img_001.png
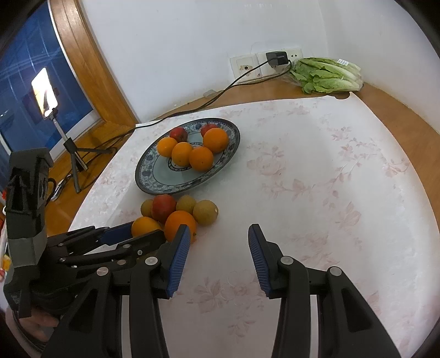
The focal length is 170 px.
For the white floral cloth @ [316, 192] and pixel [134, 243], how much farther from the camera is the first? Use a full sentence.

The distance from the camera to the white floral cloth @ [316, 192] exceeds that to pixel [134, 243] by 0.028 metres.

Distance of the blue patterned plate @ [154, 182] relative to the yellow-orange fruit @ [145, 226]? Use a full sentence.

The vector from the yellow-orange fruit @ [145, 226] to the blue patterned plate @ [154, 182] has a length of 0.093 metres.

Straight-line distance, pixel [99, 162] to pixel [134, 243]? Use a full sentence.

A straight line from pixel [99, 162] to pixel [134, 243] would be 0.426 metres long.

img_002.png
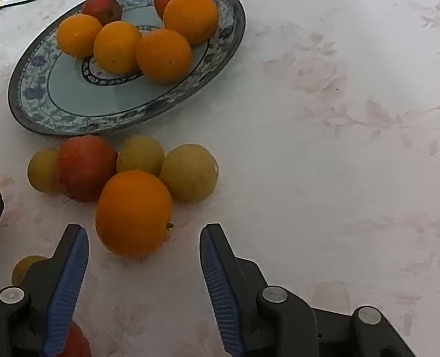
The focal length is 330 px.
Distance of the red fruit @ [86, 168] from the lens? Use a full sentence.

The range from the camera to the red fruit @ [86, 168] is 0.139 metres.

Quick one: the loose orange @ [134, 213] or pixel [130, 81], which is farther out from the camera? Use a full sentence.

As for pixel [130, 81] and the loose orange @ [134, 213], the farther away is pixel [130, 81].

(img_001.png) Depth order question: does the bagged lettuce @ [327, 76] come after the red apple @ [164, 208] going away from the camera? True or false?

true

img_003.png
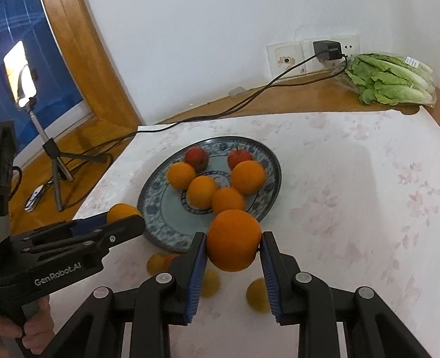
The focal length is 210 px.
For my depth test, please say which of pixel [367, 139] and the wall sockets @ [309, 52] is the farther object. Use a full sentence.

Between pixel [367, 139] and the wall sockets @ [309, 52], the object deeper in the scene is the wall sockets @ [309, 52].

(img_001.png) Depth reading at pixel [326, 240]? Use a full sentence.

Relative to the camera, pixel [326, 240] sits at a depth of 0.127 metres.

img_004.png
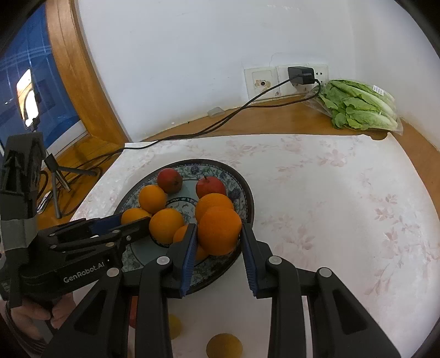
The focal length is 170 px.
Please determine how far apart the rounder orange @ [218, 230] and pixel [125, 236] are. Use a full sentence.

The distance separating the rounder orange @ [218, 230] and pixel [125, 236] is roughly 0.086 metres.

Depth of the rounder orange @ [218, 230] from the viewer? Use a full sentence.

The camera is separated from the rounder orange @ [218, 230] by 0.105 metres.

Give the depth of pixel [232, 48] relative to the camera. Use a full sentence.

The camera depth at pixel [232, 48] is 0.298 metres.

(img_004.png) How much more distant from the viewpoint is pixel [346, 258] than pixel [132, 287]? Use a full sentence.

Seen from the camera, pixel [346, 258] lies further off than pixel [132, 287] by about 0.047 metres.

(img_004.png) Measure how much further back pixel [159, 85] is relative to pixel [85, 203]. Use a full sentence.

The extra depth of pixel [159, 85] over pixel [85, 203] is 0.072 metres.

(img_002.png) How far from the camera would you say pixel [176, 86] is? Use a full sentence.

Pixel [176, 86] lies at roughly 0.185 metres from the camera.

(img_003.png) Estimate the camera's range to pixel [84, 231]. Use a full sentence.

From where the picture was taken, pixel [84, 231] is about 0.168 metres away.

